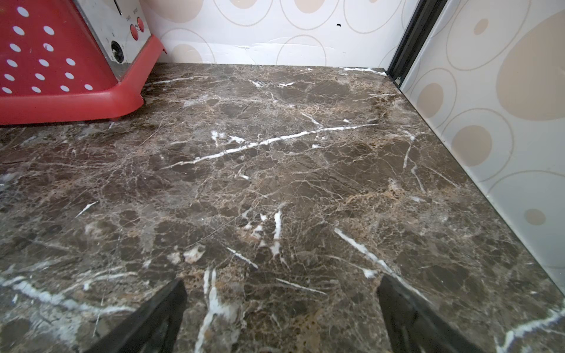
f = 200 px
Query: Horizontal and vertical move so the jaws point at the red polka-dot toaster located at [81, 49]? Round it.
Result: Correction is 7 inches left and 4 inches up.
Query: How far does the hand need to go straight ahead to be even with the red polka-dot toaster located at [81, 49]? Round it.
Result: About 6 inches along the axis.
